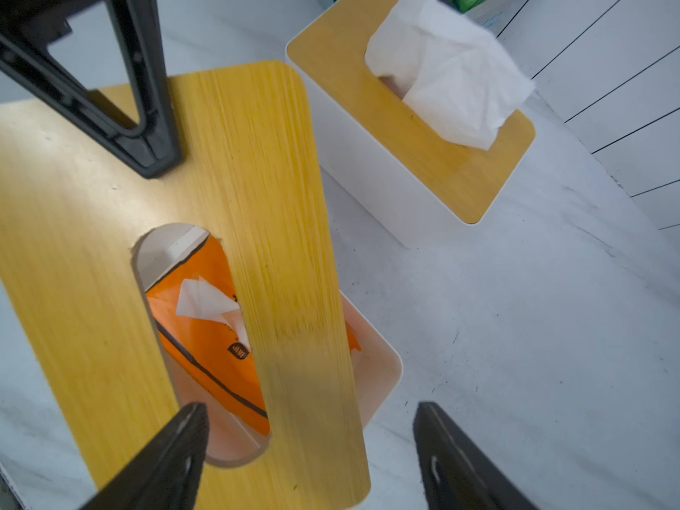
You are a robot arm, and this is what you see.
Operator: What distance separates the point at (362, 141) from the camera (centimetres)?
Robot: 25.0 centimetres
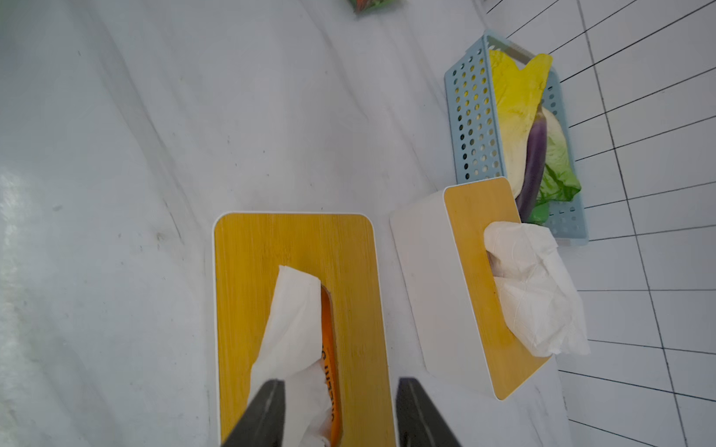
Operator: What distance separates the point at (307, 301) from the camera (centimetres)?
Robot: 20.2 centimetres
